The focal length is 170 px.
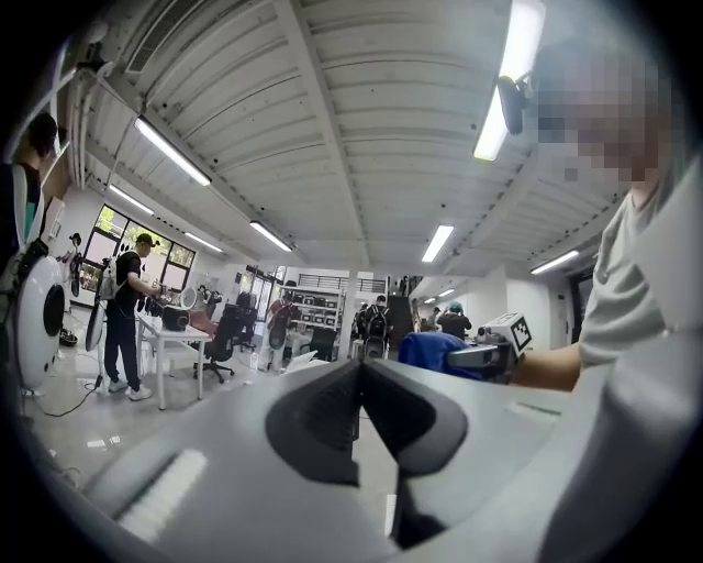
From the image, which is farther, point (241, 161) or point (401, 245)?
point (401, 245)

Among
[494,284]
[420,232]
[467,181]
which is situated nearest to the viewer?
[467,181]

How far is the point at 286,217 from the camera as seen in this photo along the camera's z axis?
9.393 feet

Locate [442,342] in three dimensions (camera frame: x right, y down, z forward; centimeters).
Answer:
(14.3, 10.3, 24.4)

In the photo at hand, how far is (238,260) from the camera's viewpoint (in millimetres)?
4737

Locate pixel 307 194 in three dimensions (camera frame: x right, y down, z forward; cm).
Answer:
(-70.5, -126.3, 222.6)

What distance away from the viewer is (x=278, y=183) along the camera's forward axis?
2022 mm

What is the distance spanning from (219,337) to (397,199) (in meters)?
3.16

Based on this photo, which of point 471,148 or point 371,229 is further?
point 371,229

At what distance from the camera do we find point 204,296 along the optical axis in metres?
4.06

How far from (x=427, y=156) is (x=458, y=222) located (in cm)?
136.0

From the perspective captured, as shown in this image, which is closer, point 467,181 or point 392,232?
point 467,181

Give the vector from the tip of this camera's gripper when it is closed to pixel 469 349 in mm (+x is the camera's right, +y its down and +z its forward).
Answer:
(191, 67, 132)

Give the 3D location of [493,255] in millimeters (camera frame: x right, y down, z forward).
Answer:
(3085, -539, 3034)

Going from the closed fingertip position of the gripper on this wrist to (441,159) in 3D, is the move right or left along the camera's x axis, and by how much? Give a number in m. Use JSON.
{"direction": "right", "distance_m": 0.898}

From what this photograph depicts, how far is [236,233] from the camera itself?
365.8cm

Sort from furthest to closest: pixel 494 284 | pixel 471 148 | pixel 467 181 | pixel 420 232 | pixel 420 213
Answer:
1. pixel 494 284
2. pixel 420 232
3. pixel 420 213
4. pixel 467 181
5. pixel 471 148

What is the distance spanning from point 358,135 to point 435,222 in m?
1.80

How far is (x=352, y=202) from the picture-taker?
2056 millimetres

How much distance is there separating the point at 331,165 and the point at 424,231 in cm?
192.4

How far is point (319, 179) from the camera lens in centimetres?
193.8

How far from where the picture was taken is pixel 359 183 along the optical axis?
1931mm

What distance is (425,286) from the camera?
15.317 ft

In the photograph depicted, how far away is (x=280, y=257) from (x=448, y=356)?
5.02 metres

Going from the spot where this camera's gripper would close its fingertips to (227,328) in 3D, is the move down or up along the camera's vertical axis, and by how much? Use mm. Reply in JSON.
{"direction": "down", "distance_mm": 646}

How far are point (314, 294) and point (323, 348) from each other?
1.56 m

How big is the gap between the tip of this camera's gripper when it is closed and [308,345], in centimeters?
335.3
